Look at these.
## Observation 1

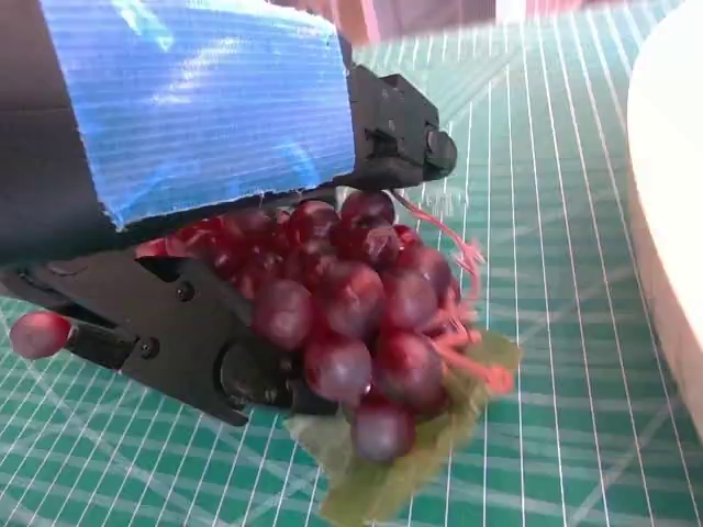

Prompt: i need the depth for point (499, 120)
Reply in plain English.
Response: That's 8.8 inches.

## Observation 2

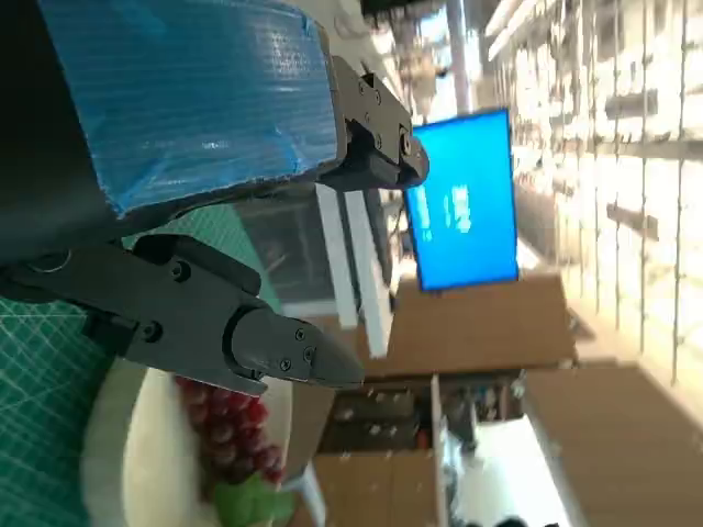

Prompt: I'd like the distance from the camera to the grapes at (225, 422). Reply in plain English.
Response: Maybe 14.2 inches.

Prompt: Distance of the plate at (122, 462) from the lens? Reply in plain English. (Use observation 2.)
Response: I'd say 8.9 inches.

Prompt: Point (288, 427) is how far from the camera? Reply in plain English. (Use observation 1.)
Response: That's 5.6 inches.

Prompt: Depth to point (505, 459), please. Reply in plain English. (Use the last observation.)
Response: I'd say 115.6 inches.

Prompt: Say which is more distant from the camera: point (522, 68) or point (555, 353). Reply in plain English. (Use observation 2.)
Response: The farther one is point (522, 68).

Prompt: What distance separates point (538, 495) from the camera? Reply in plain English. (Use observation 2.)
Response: It's roughly 103.0 inches from the lens.

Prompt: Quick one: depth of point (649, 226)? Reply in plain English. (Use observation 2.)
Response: Depth: 140.6 inches.

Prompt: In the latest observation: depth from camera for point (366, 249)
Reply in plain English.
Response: 51.6 inches or so.

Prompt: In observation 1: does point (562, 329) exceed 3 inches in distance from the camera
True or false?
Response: True

